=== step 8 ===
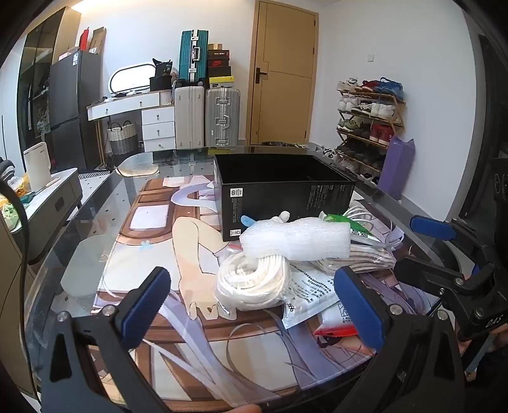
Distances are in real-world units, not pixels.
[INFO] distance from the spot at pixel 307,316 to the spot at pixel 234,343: 6 cm.
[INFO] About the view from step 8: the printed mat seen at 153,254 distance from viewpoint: 20 cm.
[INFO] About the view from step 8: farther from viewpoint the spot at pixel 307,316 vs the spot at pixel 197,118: The spot at pixel 197,118.
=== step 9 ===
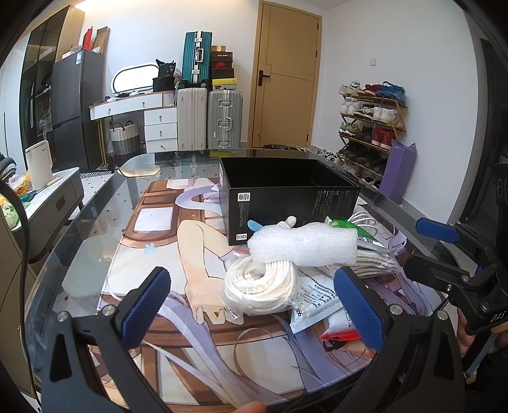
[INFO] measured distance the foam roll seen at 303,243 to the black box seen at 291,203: 7 cm.
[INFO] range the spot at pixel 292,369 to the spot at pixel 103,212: 35 cm.
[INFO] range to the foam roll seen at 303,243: 16 cm.
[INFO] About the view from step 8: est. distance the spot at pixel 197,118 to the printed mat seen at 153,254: 185 cm.
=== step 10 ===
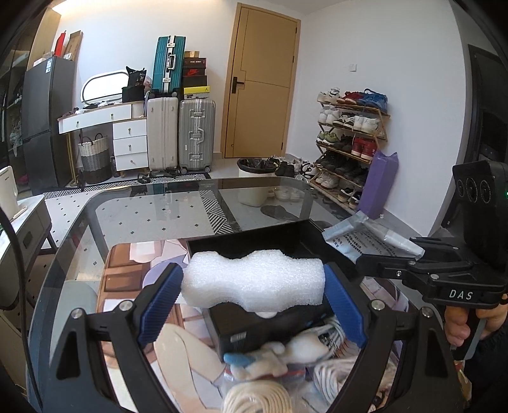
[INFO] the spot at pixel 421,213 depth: 111 cm.
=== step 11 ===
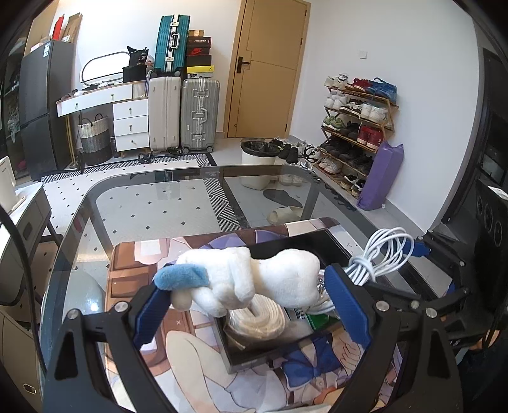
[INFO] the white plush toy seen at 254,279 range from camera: 11 cm.
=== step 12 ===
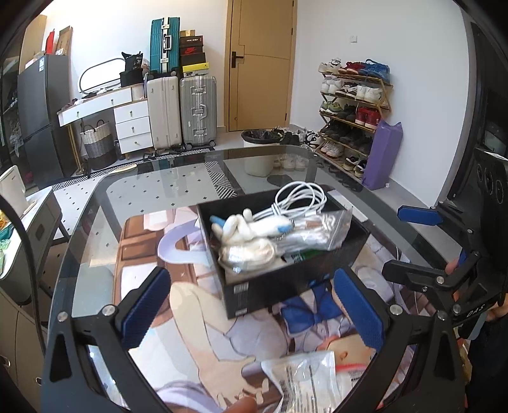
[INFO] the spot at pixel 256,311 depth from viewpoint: 20 cm.
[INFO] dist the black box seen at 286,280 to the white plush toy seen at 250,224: 8 cm.
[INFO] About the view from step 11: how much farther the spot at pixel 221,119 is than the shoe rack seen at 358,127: 77 cm.
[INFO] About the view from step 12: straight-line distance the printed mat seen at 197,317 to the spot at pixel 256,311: 7 cm.
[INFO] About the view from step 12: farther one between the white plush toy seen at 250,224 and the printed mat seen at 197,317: The white plush toy.
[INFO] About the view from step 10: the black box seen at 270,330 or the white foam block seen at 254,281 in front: The white foam block.
